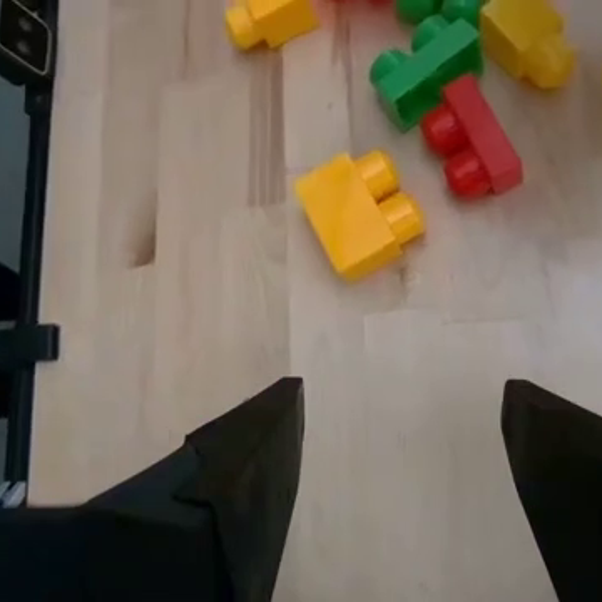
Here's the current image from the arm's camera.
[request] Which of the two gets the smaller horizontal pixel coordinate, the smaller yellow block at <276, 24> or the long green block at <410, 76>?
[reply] the smaller yellow block
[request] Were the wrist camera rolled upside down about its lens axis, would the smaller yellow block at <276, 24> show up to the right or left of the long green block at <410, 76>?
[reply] right
